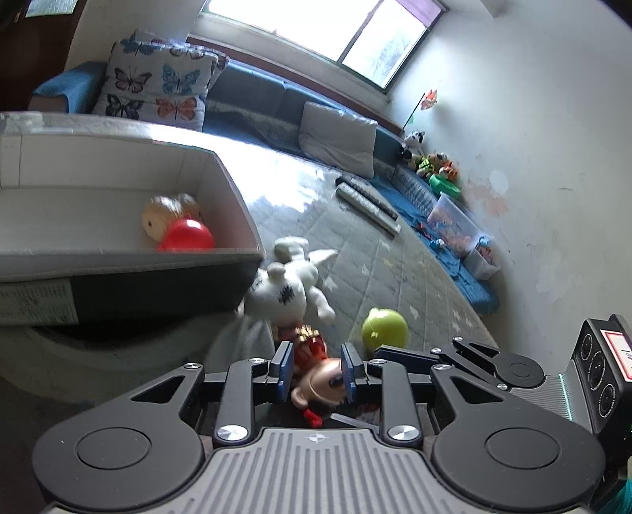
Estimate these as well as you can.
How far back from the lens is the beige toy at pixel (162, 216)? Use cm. about 23.9 centimetres
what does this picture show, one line A gripper's view of small toys and an open box on a covered table, with a blue sofa and a window behind.
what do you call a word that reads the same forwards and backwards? a palindrome
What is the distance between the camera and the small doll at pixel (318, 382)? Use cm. about 19.4 centimetres
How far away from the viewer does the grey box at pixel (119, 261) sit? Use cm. about 14.5 centimetres
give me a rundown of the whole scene A dark gripper reaches over a table with a grey cover, where a white figure, a green round object and a reddish figurine with a beige part sit near the jaws. An open box on the left holds a red ball and a shiny tan round item. Behind the table are a blue sofa with cushions, a window, and some toys and plastic bins by a pale wall.
